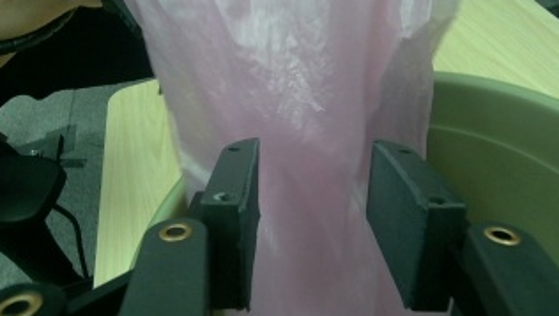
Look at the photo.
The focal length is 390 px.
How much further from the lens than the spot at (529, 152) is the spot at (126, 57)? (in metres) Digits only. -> 1.07
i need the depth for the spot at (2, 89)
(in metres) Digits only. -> 1.31
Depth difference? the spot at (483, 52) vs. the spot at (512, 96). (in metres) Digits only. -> 0.30
